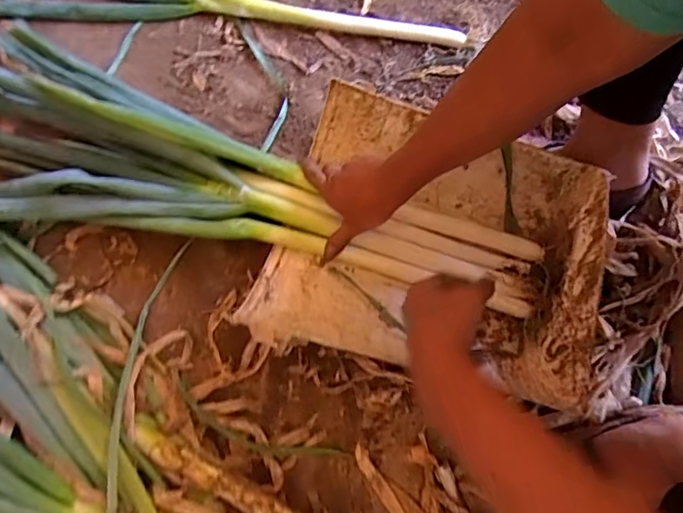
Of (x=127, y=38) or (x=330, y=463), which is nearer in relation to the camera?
(x=330, y=463)

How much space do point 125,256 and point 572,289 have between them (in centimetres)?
52.2

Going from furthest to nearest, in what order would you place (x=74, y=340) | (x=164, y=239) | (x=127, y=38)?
(x=127, y=38)
(x=164, y=239)
(x=74, y=340)

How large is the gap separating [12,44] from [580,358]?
0.734 metres

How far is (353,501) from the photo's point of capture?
56.0 centimetres

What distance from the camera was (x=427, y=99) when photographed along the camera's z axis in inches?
25.99

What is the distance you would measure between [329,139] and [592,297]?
1.119ft

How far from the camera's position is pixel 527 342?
1.874 feet

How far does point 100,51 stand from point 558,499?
0.734m

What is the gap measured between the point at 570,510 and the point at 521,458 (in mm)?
32

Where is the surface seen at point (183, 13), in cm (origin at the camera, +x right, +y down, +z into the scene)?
(-22.7, -35.0, 68.7)

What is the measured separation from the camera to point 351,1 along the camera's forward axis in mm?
703

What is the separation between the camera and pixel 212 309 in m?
0.596

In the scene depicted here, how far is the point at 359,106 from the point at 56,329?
1.400ft

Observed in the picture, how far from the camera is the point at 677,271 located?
1.768 feet

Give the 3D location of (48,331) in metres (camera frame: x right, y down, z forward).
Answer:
(-0.321, 0.081, 0.544)

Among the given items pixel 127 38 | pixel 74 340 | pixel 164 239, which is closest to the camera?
pixel 74 340

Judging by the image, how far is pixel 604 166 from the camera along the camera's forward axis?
1.802 feet

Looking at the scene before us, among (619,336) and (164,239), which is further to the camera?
(164,239)

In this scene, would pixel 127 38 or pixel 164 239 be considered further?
pixel 127 38

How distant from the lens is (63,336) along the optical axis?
0.549 m

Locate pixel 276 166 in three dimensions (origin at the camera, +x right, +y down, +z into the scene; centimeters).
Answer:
(-7.9, -11.1, 59.7)

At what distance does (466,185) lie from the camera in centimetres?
60.5
